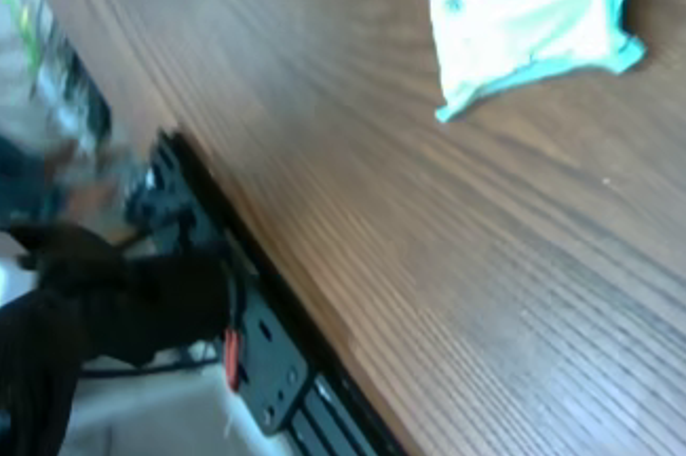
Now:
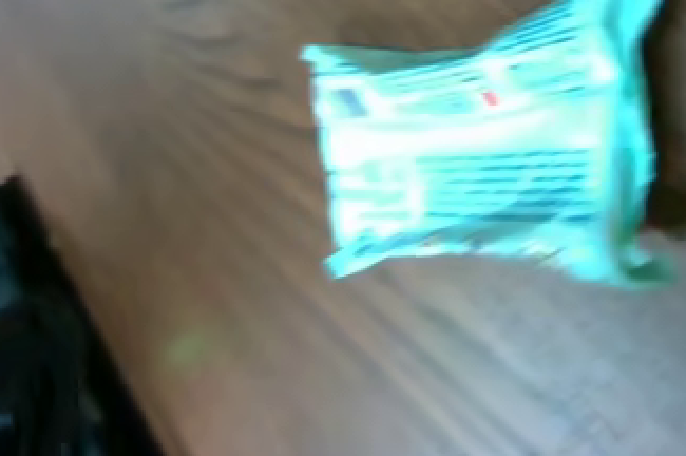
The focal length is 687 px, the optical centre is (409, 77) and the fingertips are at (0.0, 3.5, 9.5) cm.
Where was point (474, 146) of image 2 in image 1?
[528, 8]
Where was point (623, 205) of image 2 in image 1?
[611, 14]
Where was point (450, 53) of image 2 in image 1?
out of view
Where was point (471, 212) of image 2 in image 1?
[529, 43]
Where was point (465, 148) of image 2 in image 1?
[523, 11]
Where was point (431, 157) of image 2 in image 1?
[504, 21]
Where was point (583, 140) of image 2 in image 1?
out of view
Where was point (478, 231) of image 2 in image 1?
[532, 49]
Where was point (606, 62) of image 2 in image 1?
out of view
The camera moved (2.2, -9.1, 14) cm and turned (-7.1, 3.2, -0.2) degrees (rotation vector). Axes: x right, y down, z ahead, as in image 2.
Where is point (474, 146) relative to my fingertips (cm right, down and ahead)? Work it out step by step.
Same point in image 1: (528, 8)
Lens distortion: small
Without the rotation = (528, 8) rotated by (7.1, -3.2, 0.2) degrees = (491, -78)
Parallax in y = -78 - 146 = -224 px
Pixels from centre = -78 - 77 = -155 px
Depth = (focal length × move down - pixels from centre × move ahead) / parallax = (687 × (-9.1) - (-155) × 14) / (-224) = (-6251.7 - (-2170)) / (-224) = -4081.7 / (-224) = 18.2 cm
Right of the camera = (x - centre x) × depth / focal length = (474 - 409) × 18.2 / 687 = 1.7 cm
Down from the camera = (y - centre y) × depth / focal length = (146 - 77) × 18.2 / 687 = 1.8 cm
From the fingertips = (right, down, depth) - fingertips = (1.7, 1.8, 18.2) - (0.0, 3.5, 9.5) = (1.7, -1.7, 8.7) cm
Between the fingers? no
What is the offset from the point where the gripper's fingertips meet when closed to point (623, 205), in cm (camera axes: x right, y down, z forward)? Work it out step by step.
Same point in image 1: (611, 14)
Lens distortion: small
Without the rotation = (611, 14) rotated by (7.1, -3.2, 0.2) degrees = (574, -71)
Parallax in y = -71 - 205 = -276 px
Pixels from centre = -71 - 77 = -148 px
Depth = (focal length × move down - pixels from centre × move ahead) / parallax = (687 × (-9.1) - (-148) × 14) / (-276) = (-6251.7 - (-2072)) / (-276) = -4179.7 / (-276) = 15.1 cm
Right of the camera = (x - centre x) × depth / focal length = (623 - 409) × 15.1 / 687 = 4.7 cm
Down from the camera = (y - centre y) × depth / focal length = (205 - 77) × 15.1 / 687 = 2.8 cm
From the fingertips = (right, down, depth) - fingertips = (4.7, 2.8, 15.1) - (0.0, 3.5, 9.5) = (4.7, -0.7, 5.6) cm
Between the fingers? no
